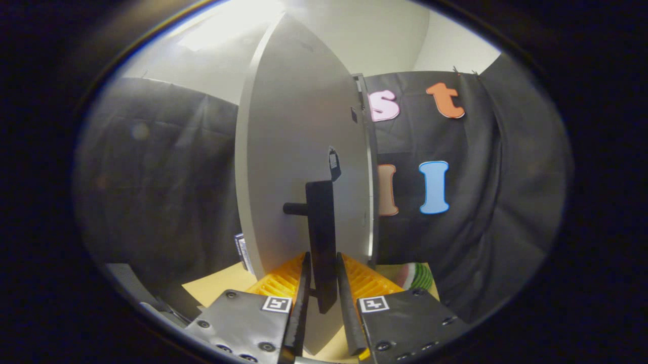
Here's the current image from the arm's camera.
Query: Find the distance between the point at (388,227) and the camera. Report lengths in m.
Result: It's about 0.915 meters away.
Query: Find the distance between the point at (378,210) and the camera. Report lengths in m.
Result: It's about 0.433 meters away.
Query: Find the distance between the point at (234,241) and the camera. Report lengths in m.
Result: It's about 0.958 meters away.
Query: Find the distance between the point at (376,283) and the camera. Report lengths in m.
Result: It's about 0.091 meters away.
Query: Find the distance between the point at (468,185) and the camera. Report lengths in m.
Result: It's about 0.644 meters away.
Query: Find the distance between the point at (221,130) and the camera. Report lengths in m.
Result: It's about 0.930 meters away.
